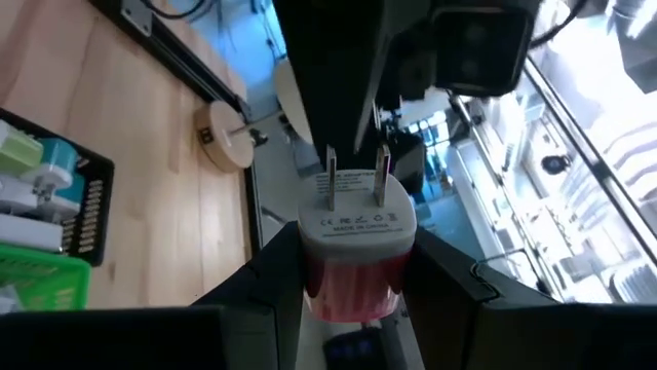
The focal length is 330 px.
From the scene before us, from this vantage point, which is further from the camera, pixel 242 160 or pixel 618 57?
pixel 618 57

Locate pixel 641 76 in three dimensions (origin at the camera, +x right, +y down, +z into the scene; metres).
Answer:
(2.254, -0.763, 2.382)

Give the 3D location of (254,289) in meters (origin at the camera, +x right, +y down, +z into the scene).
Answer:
(-0.014, 0.020, 0.064)

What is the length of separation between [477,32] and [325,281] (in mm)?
142

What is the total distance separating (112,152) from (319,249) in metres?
0.426

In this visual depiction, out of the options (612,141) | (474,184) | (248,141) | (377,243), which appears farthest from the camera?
(474,184)

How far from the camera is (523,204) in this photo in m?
4.087

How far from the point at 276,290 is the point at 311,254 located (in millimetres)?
22

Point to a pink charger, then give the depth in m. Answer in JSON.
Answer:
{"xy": [354, 258], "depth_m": 0.082}

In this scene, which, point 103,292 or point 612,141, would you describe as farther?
point 612,141

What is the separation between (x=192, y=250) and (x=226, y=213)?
123 millimetres

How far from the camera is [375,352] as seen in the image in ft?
8.701

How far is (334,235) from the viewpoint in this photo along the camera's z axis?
8.2 cm

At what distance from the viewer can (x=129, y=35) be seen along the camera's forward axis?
1.690 ft

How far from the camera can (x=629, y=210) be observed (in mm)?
2905

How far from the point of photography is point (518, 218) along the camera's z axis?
4035 millimetres

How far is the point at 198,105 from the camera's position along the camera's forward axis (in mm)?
635

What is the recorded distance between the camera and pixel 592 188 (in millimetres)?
3321
